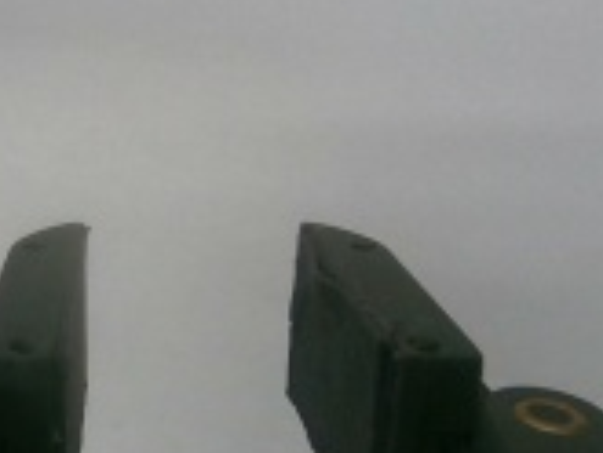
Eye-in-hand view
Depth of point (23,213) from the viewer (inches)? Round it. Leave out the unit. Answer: 8
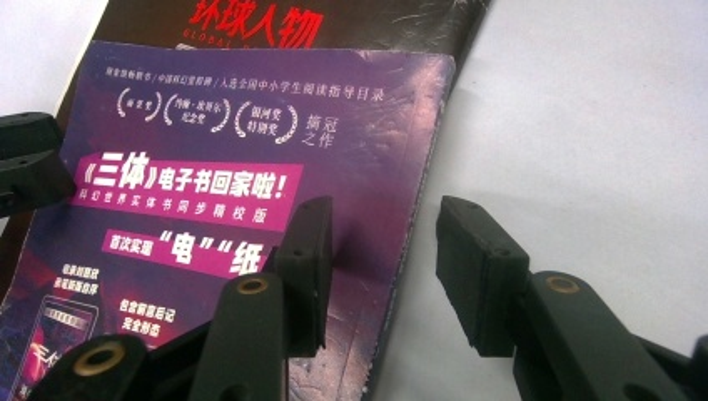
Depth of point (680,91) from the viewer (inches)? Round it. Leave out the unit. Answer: 4
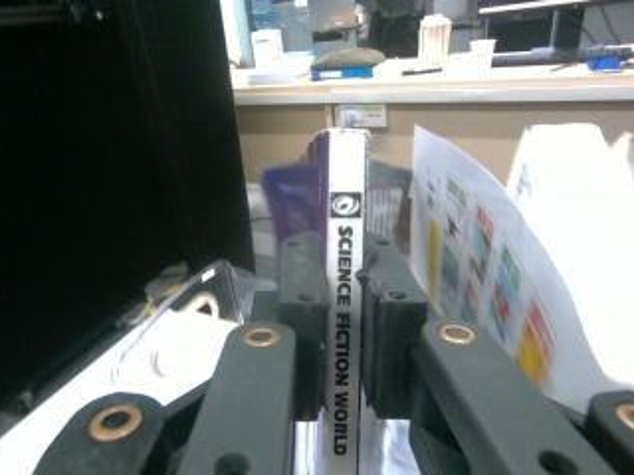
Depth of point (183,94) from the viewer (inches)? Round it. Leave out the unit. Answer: 51
